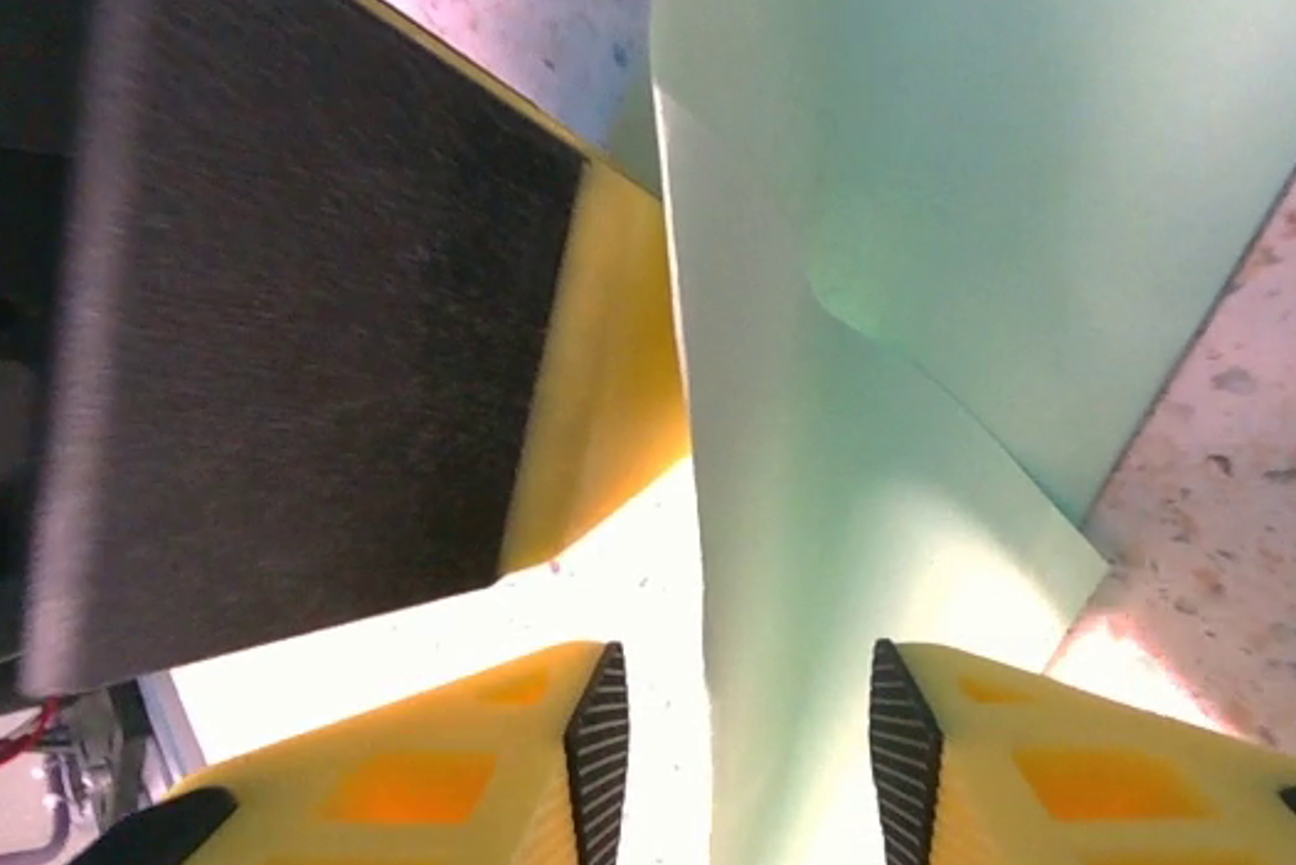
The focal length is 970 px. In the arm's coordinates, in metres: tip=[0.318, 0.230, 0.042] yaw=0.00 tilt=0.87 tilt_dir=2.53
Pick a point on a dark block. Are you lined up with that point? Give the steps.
Dark block: pixel (267, 225)
Going straight down, the gripper lands at: (942, 612)
Error right in the image ≈ -0.005 m
Error up in the image ≈ 0.042 m
Image right, in the arm's axes = (cos(yaw), sin(yaw)) = (cos(0.00), sin(0.00)) = (1.000, 0.000)
Image up, in the arm's axes = (-sin(yaw), cos(yaw)) = (0.000, 1.000)
Move = error right * image right + error up * image up = -0.005 * (1.000, 0.000) + 0.042 * (0.000, 1.000) = (-0.005, 0.042) m
New position = tip + move = (0.318, 0.230) + (-0.005, 0.042) = (0.313, 0.272) m
Length of the move = sqrt((-0.005)^2 + 0.042^2) = 0.042 m
Lined up (within 0.02 m)? 0.042 >= 0.02, so no
